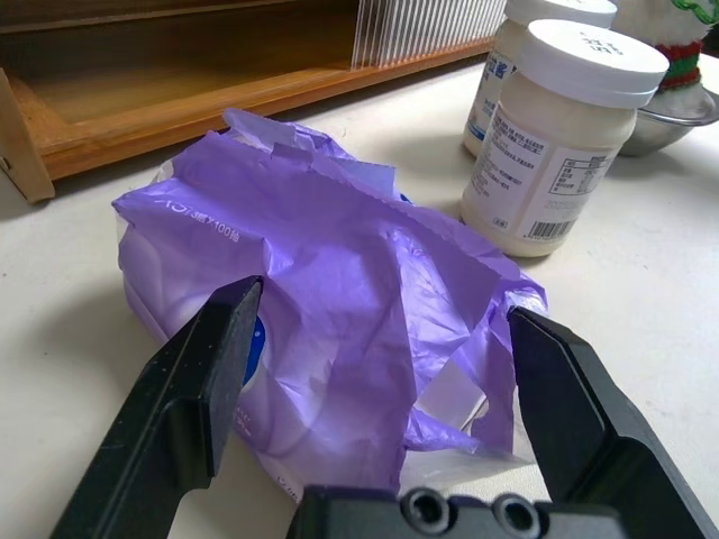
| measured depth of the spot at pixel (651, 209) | 291 millimeters |
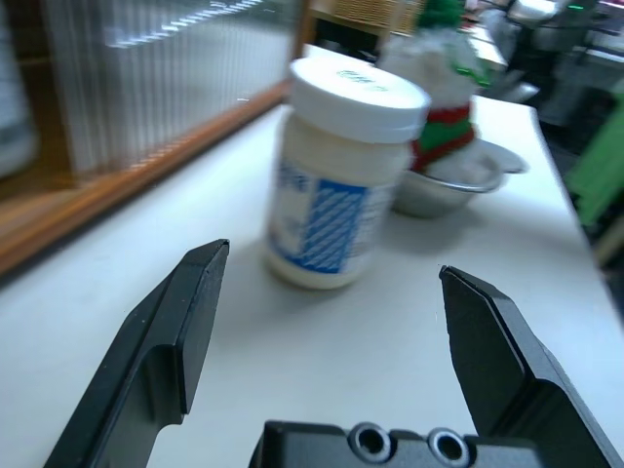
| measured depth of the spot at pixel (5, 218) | 182 millimeters |
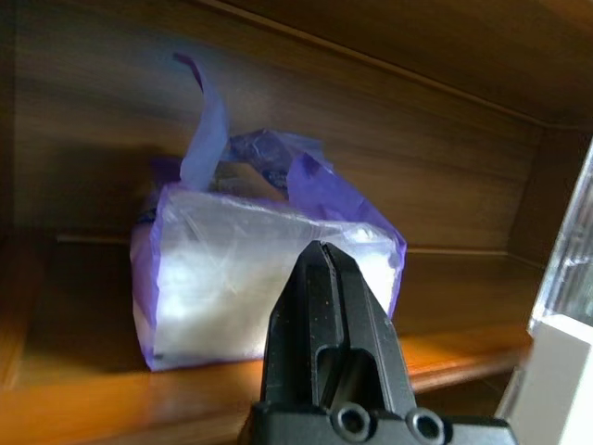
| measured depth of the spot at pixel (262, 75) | 303 millimeters |
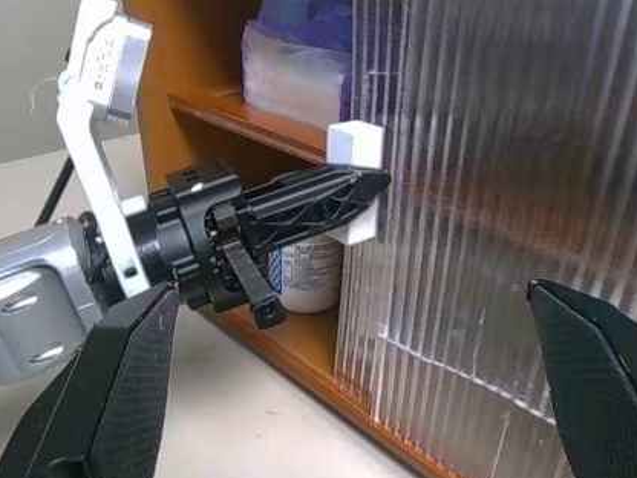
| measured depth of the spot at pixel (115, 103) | 223 millimeters |
